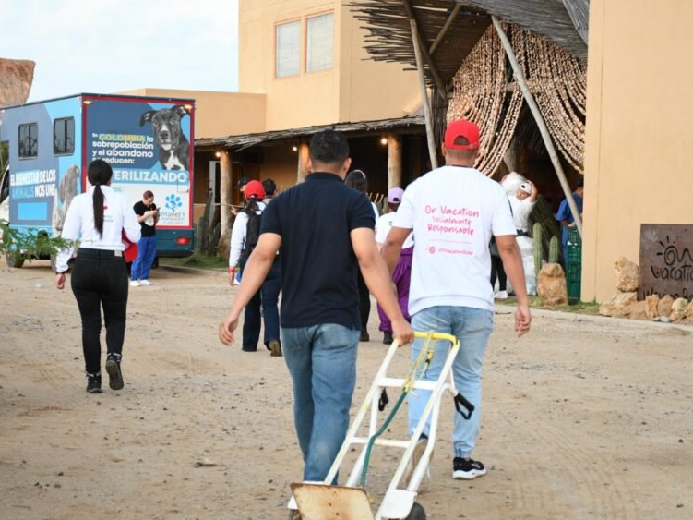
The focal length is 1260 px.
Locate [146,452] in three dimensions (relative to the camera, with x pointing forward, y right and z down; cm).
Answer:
(702, -112, 107)

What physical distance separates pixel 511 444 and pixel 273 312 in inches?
167

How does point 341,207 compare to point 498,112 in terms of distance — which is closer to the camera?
point 341,207

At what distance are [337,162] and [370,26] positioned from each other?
1729 centimetres

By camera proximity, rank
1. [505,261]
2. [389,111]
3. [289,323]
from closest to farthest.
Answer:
[289,323] → [505,261] → [389,111]

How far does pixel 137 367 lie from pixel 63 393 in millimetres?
1533

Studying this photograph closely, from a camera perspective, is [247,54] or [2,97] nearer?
[247,54]

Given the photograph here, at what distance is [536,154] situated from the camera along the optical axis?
2165 cm

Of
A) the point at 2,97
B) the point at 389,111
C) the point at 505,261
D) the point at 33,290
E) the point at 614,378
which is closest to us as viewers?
the point at 505,261

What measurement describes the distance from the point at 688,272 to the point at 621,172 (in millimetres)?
2031

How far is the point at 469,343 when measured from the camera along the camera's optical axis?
6.12 metres

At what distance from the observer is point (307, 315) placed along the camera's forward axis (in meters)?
5.11

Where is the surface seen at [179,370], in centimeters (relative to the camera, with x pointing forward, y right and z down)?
(1045, -139, 92)

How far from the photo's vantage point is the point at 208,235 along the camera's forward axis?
28184mm

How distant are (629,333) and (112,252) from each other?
6.68 meters

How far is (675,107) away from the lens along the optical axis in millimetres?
15156

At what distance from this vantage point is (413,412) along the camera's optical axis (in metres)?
6.16

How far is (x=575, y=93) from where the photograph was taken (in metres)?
17.6

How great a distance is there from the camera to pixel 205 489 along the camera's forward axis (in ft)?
20.0

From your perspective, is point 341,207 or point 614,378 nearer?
point 341,207

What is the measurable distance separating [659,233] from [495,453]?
27.6 feet

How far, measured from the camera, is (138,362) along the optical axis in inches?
429

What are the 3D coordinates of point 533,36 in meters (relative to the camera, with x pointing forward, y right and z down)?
(18.26, 2.70, -3.22)
